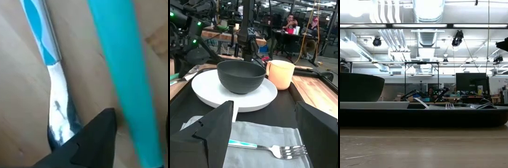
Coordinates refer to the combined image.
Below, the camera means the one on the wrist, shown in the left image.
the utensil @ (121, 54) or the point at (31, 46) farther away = point at (31, 46)
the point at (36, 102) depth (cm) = 12
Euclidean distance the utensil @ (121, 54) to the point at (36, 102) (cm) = 5
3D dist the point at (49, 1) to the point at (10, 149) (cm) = 7
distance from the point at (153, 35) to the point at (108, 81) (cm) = 3
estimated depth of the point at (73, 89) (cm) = 11
